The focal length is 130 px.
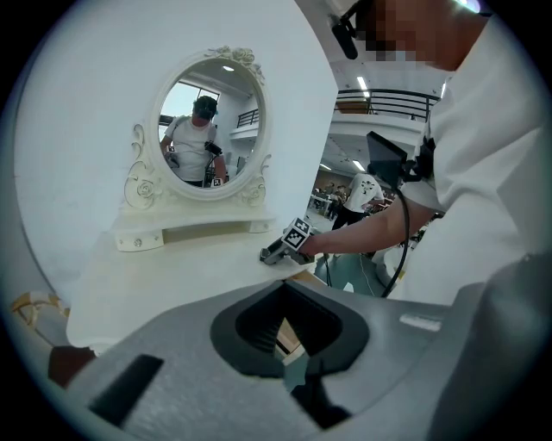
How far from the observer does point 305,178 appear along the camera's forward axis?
46.62 inches

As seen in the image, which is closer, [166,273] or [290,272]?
[166,273]

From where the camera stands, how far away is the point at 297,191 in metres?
1.16

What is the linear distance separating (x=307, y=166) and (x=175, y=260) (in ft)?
3.83

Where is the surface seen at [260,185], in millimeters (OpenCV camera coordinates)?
(-105, -194, 725)

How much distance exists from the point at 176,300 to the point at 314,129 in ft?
4.58

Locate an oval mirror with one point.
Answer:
[211,124]

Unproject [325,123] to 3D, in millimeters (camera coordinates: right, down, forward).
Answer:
(475, -989, 1116)

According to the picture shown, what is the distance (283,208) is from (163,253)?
85.9 cm

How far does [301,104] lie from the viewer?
2.524 ft

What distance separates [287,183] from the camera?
3.251 ft

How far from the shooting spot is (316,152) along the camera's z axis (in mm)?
1163

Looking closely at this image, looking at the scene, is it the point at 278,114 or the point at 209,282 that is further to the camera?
the point at 278,114

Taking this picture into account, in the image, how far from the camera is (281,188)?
0.95m

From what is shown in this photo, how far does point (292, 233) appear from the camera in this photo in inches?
16.11

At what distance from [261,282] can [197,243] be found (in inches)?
12.39

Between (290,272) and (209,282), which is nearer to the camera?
(209,282)

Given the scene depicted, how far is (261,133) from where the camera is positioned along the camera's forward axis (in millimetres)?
595
